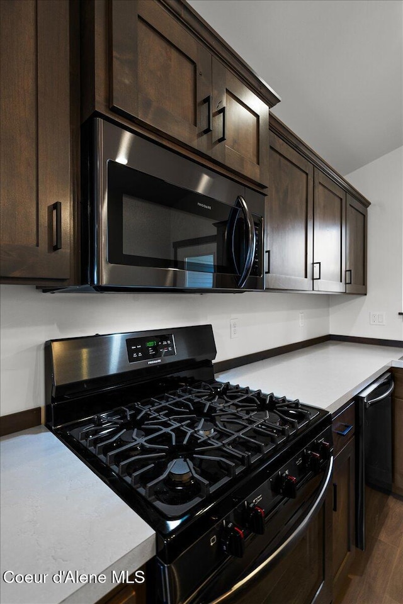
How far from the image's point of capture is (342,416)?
4.40 feet

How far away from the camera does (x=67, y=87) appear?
0.79 m

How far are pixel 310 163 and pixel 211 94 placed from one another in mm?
951

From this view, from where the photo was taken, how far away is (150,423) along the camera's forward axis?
1012 mm

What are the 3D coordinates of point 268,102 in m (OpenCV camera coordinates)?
(0.29, -0.85, 1.36)

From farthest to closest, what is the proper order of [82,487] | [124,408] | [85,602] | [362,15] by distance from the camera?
[362,15] → [124,408] → [82,487] → [85,602]

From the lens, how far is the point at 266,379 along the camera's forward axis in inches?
61.5

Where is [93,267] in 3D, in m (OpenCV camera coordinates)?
(-0.27, -0.09, 0.80)

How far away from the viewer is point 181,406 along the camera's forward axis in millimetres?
1189

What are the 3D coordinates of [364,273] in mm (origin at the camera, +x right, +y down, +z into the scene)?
(1383, -243, 2711)

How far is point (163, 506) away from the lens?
642 mm

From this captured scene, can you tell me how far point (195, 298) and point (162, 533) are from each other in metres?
1.08

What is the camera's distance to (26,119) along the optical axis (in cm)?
72

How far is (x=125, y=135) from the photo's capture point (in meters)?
0.85

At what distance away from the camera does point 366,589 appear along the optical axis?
146cm

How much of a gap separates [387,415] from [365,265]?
1.28 m

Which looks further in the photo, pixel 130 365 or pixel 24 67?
pixel 130 365

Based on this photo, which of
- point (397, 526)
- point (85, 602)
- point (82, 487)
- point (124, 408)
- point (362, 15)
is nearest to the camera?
point (85, 602)

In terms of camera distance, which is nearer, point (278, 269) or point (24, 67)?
point (24, 67)

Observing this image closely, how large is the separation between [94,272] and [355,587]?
1832 millimetres

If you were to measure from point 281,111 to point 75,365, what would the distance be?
178 centimetres

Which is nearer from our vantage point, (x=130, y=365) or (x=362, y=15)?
(x=130, y=365)

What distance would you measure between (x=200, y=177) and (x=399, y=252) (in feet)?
7.16
